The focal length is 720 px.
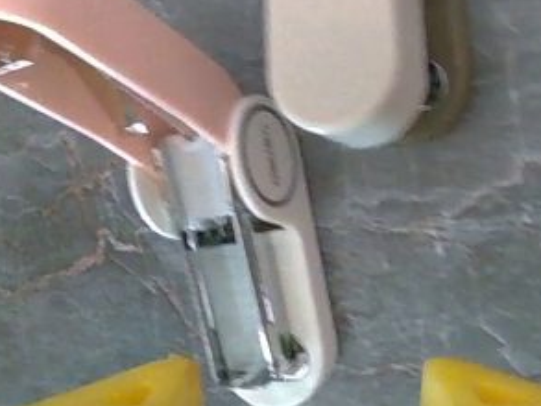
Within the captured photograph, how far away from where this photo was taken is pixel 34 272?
0.203 m

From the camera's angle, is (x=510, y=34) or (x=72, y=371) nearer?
(x=510, y=34)

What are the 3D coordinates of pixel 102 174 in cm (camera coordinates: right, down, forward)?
(-4.3, -0.8, 18.7)

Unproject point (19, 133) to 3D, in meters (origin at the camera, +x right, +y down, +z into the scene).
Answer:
(-0.068, -0.019, 0.200)

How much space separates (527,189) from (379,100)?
47 mm

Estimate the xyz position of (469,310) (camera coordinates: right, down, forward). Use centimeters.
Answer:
(4.0, 2.1, 14.5)

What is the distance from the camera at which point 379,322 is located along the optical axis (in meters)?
0.155

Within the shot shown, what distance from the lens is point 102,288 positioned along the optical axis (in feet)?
0.627

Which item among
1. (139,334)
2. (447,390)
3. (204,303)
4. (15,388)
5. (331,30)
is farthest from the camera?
(15,388)

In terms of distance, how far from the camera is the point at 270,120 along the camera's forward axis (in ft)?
0.486

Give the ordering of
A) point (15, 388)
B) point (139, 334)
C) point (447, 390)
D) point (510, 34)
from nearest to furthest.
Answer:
point (447, 390) < point (510, 34) < point (139, 334) < point (15, 388)

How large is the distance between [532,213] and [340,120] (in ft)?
0.167

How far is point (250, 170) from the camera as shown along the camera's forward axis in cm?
14.0

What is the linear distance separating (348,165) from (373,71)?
0.162 ft

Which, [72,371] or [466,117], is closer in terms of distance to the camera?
[466,117]

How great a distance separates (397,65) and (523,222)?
0.164ft

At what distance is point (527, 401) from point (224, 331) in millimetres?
85

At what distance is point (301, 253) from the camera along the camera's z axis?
0.500 feet

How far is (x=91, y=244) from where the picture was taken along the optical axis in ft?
0.628

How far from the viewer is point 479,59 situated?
0.137m

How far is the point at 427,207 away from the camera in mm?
146

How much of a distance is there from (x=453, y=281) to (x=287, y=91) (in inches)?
2.29

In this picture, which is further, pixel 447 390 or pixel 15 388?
pixel 15 388
